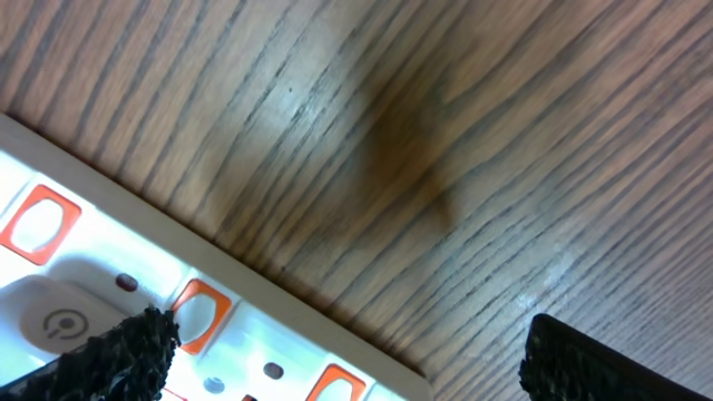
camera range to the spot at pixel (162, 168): 12 centimetres.
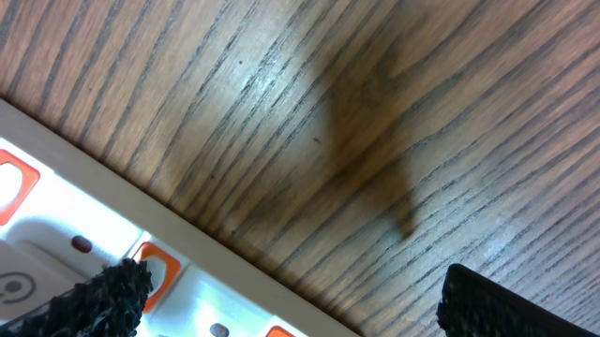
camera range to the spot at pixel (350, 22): 9 centimetres.
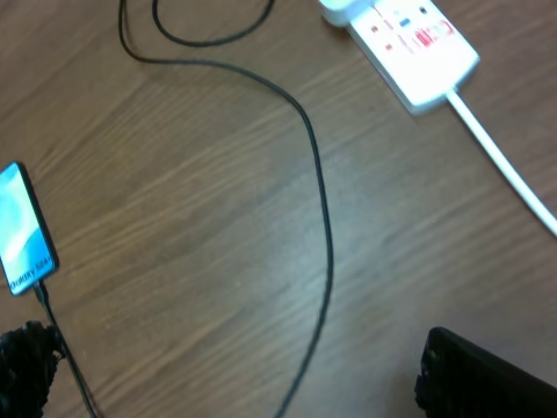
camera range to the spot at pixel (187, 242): 38 centimetres.
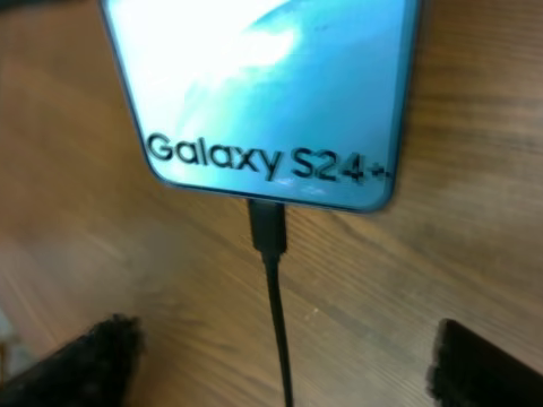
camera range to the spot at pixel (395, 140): 8 centimetres.
